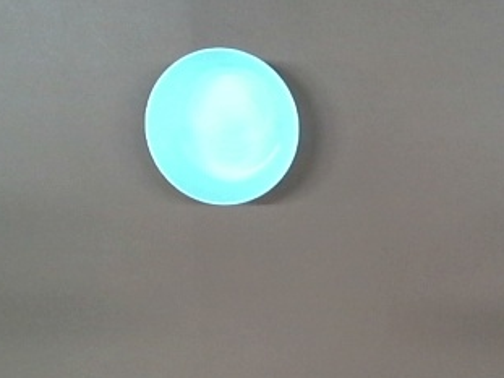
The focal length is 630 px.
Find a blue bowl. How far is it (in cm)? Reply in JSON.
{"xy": [222, 125], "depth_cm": 52.6}
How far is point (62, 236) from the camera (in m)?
0.56
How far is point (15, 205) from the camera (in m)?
0.55
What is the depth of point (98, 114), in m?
0.53
